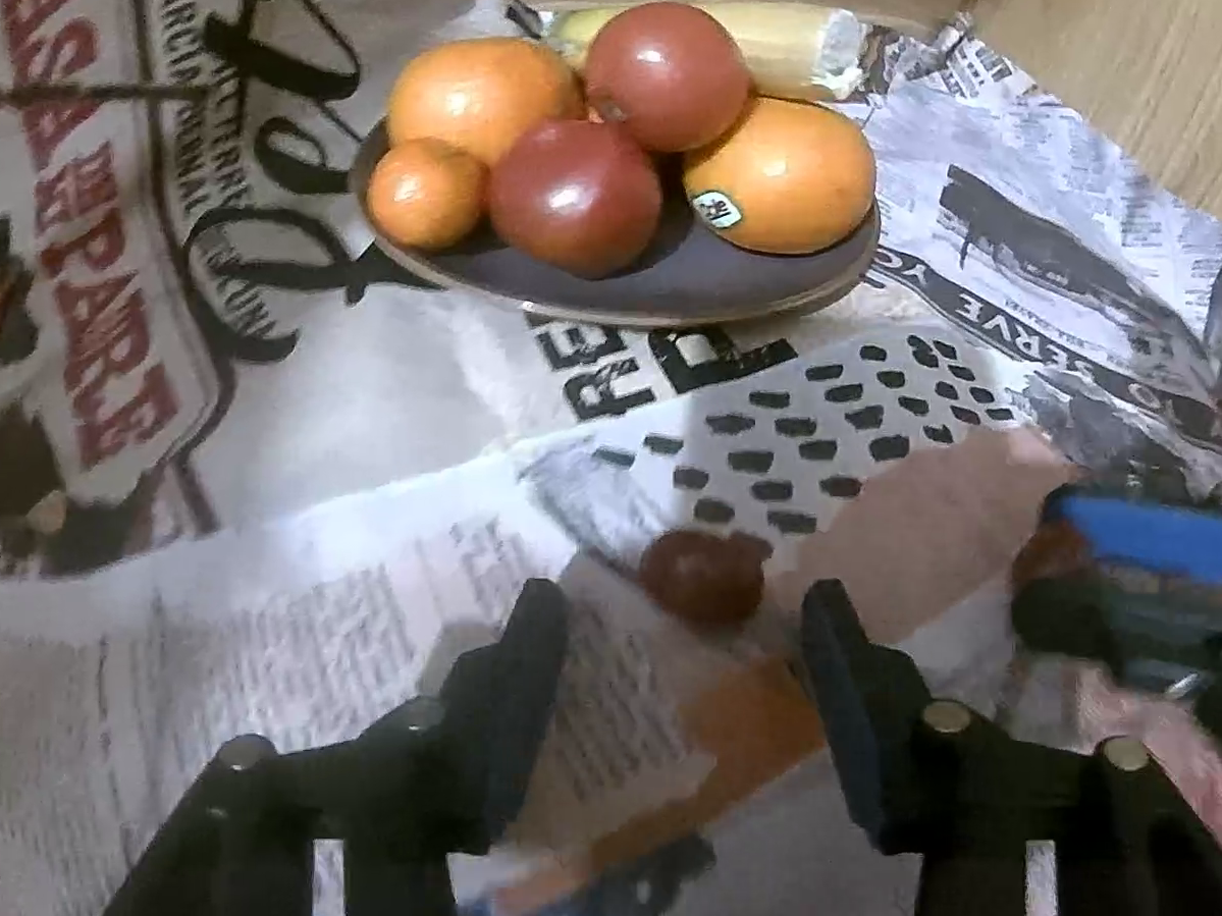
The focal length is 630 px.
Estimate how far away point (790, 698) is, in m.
0.12
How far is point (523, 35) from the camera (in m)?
0.27
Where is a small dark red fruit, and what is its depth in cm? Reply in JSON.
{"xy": [666, 75], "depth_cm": 14.9}
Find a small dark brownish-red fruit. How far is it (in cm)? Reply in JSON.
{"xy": [699, 577], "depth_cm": 12.1}
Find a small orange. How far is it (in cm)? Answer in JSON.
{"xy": [428, 190], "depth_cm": 15.0}
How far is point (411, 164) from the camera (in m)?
0.15
